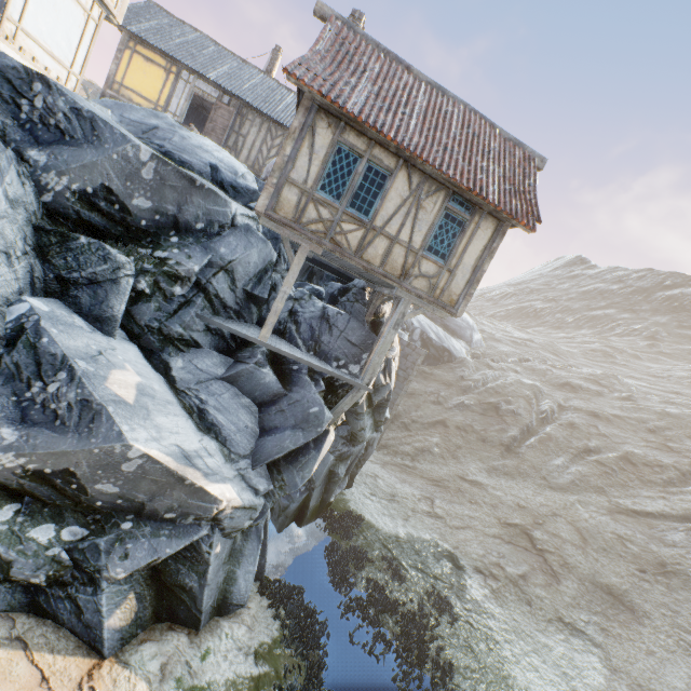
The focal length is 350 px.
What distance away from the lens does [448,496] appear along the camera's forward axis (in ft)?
65.2

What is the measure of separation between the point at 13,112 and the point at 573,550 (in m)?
24.9

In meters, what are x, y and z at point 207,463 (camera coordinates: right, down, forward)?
(-3.08, 2.64, 7.72)

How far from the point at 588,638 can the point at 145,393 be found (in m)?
17.9

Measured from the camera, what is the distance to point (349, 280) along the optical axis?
16.2 m

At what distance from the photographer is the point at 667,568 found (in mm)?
16781

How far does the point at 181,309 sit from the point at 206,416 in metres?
2.79

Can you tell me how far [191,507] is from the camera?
24.1 ft

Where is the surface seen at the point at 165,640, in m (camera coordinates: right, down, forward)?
(-3.73, 6.13, 7.17)

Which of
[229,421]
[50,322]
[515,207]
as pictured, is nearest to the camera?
[50,322]

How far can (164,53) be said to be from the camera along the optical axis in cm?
1706

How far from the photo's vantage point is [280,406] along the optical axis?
9.76 metres

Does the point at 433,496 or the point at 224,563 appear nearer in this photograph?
the point at 224,563

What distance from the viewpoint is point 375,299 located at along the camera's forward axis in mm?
13117

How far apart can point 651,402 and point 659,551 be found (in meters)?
24.2

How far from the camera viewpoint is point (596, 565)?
658 inches

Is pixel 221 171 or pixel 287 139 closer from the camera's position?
pixel 287 139

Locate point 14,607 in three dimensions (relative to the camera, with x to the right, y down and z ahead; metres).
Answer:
(-5.71, 4.52, 5.96)

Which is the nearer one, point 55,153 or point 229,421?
point 55,153

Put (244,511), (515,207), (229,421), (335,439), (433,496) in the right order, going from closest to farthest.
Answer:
(244,511)
(229,421)
(515,207)
(335,439)
(433,496)

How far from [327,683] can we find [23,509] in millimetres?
8171

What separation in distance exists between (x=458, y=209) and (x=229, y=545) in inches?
426

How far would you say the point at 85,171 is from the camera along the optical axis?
21.7 feet
